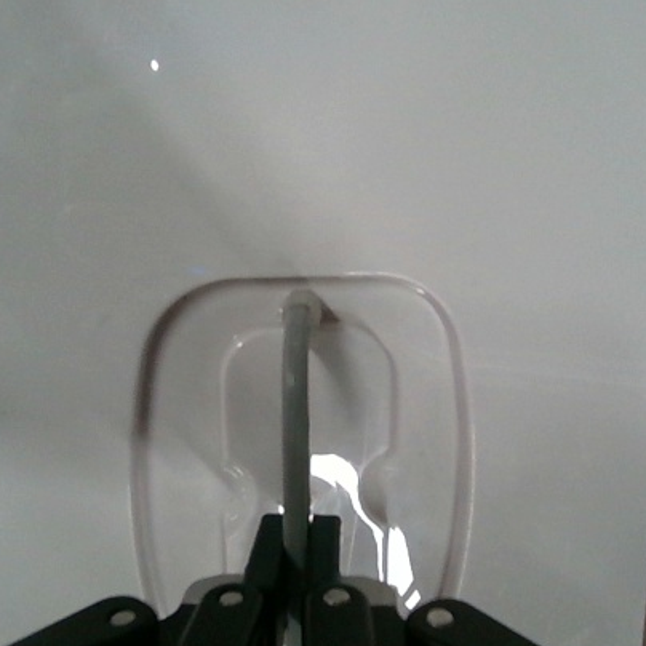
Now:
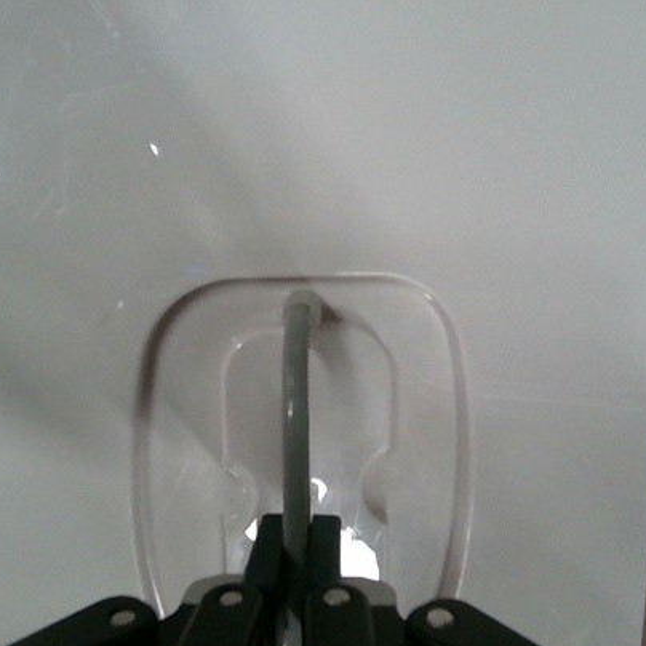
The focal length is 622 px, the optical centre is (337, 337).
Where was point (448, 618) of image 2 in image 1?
on the gripper
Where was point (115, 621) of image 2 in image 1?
on the gripper
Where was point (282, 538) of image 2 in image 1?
on the gripper
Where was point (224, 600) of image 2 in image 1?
on the gripper
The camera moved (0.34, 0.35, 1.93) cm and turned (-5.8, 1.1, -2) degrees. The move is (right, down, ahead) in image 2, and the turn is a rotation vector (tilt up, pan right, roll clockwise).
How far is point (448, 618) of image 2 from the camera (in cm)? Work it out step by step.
In image 1: it moves with the camera, so can't triangulate
Depth by eye ≈ 10.9 cm
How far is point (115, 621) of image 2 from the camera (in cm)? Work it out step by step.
In image 1: it moves with the camera, so can't triangulate
Depth by eye ≈ 10.9 cm
